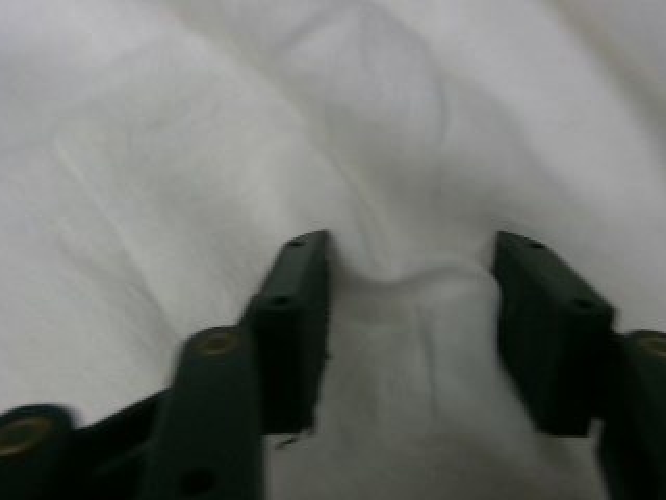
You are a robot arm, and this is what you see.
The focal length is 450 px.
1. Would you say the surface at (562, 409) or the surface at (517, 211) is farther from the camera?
the surface at (517, 211)
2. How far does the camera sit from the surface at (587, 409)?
0.079 metres
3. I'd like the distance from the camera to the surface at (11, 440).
0.060 metres
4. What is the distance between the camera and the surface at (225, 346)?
0.073 metres
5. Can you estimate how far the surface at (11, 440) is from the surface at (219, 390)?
0.026 metres
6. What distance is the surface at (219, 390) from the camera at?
0.064 metres
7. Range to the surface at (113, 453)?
0.067 metres
